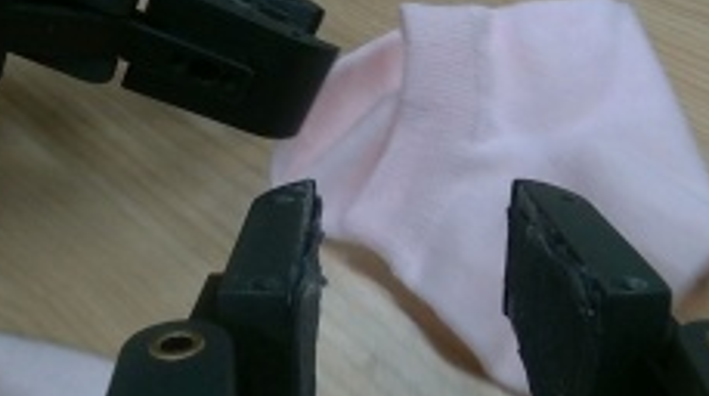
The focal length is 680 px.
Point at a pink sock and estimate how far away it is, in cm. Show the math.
Position in the image: (518, 91)
Endpoints: (379, 249), (664, 79)
Size in the image = sqrt((664 - 379)^2 + (249 - 79)^2) = 332 px
Actual size: about 8.3 cm
Distance = focal length * actual size / size in the image = 680 * 8.3 / 332 = 17.0 cm
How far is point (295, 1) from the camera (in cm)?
15.9
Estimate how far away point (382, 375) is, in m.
0.142
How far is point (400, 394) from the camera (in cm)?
13.9
